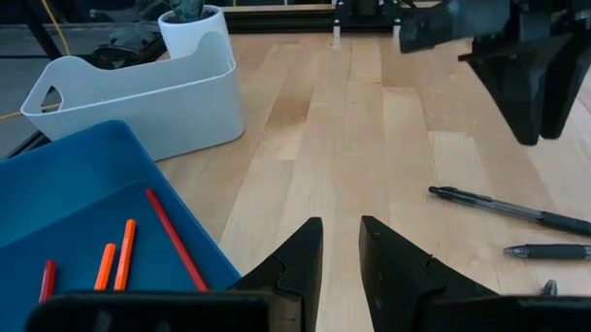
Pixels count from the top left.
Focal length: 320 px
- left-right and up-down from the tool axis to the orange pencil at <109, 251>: left: 17.2 cm, down: 8.3 cm
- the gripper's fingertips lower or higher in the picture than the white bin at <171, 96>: lower
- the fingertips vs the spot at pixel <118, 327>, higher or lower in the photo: higher
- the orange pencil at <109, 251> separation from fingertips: 22.2 cm
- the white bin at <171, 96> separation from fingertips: 25.2 cm
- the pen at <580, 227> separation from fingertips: 24.1 cm
